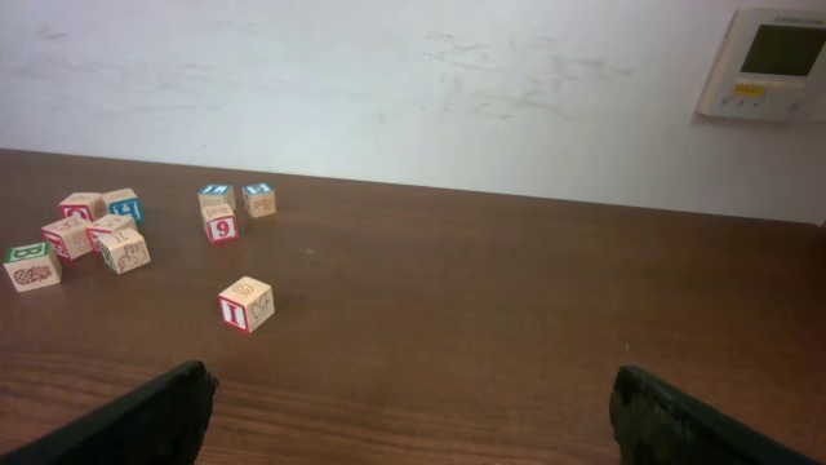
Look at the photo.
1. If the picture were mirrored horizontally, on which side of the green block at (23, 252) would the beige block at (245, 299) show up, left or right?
left
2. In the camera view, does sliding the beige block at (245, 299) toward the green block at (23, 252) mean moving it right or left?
left
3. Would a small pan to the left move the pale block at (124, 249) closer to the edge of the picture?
no
